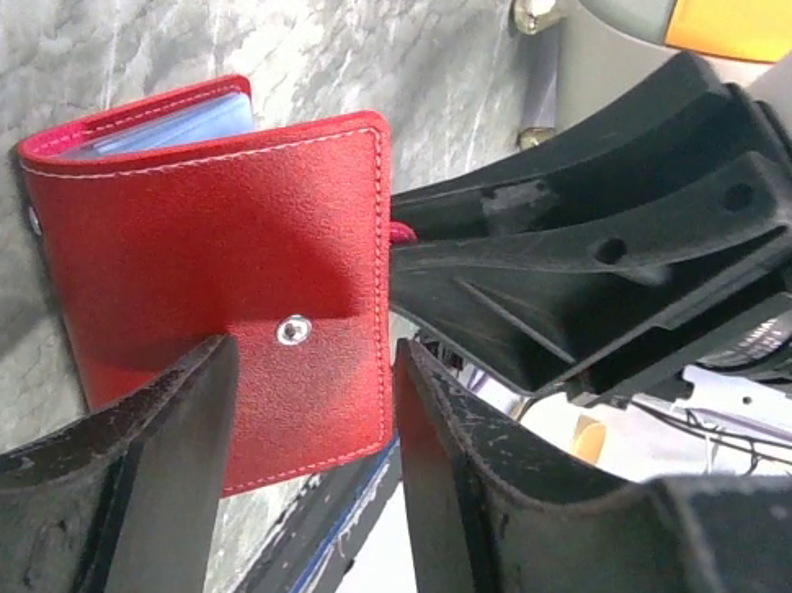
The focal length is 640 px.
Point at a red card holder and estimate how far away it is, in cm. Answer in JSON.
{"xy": [252, 237], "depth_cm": 14.5}
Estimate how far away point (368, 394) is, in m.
0.178
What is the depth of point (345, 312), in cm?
16.3
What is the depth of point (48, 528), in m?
0.059
